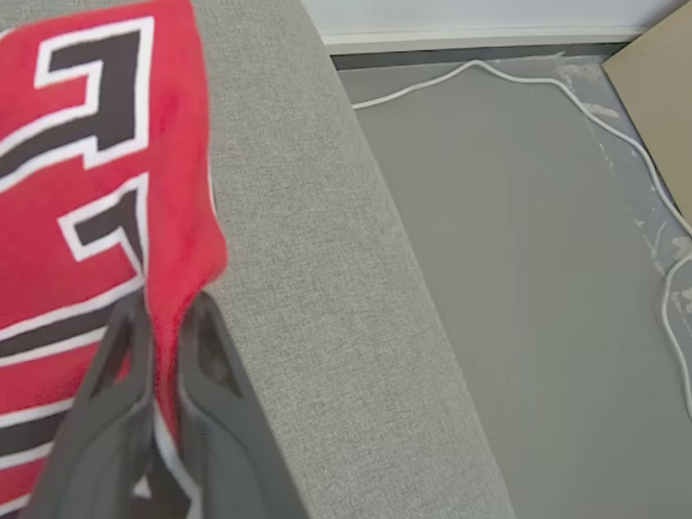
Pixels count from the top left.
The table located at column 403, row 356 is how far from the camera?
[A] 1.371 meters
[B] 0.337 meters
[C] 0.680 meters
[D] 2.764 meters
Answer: [B]
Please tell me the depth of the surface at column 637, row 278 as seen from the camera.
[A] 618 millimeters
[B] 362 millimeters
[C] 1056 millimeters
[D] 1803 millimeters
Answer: [C]
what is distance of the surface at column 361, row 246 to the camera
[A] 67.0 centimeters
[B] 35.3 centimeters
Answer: [B]
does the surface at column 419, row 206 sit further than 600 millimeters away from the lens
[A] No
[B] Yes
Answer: [B]
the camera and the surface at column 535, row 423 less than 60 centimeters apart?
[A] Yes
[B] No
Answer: [B]
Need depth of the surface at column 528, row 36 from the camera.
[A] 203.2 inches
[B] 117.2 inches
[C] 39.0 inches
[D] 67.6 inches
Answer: [C]
